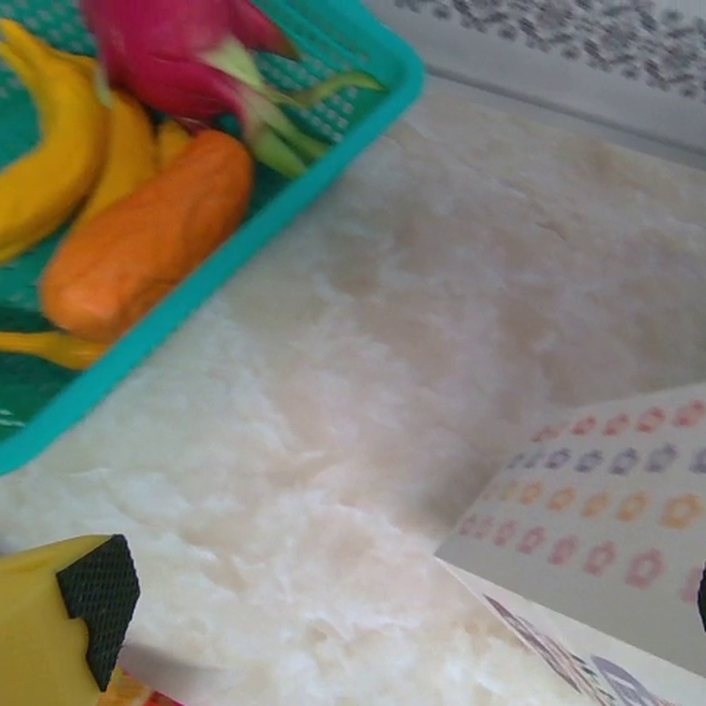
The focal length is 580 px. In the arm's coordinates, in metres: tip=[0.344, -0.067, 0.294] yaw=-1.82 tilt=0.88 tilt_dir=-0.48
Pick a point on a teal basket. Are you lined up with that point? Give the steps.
Teal basket: at (328, 125)
Spot straight below the gripper: (287, 588)
Gap right in the image: about -0.002 m
Gap up in the image: about 0.325 m
Image right, in the arm's axes = (cos(yaw), sin(yaw)) = (cos(-1.82), sin(-1.82)) = (-0.247, -0.969)
Image up, in the arm's axes = (-sin(yaw), cos(yaw)) = (0.969, -0.247)
Move = gap right * image right + gap up * image up = -0.002 * (-0.247, -0.969) + 0.325 * (0.969, -0.247) = (0.315, -0.078) m
Target = tip + move = (0.344, -0.067) + (0.315, -0.078) = (0.659, -0.145) m
Distance to move = sqrt(0.315^2 + (-0.078)^2) = 0.325 m
Lined up (within 0.02 m)? 0.325 >= 0.02, so no
